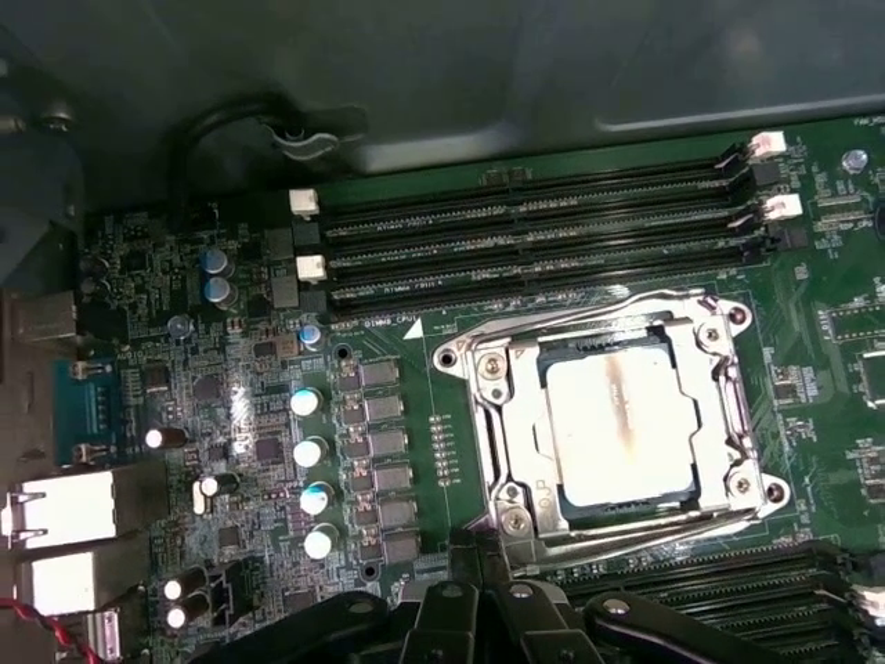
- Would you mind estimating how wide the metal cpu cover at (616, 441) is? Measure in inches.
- Somewhere near 3.2 in.
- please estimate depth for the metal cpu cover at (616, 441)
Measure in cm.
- 16.1 cm or so.
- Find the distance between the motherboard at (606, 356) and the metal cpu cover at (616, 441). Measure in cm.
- They're about 2.6 cm apart.
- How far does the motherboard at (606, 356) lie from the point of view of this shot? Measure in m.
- About 0.164 m from the camera.
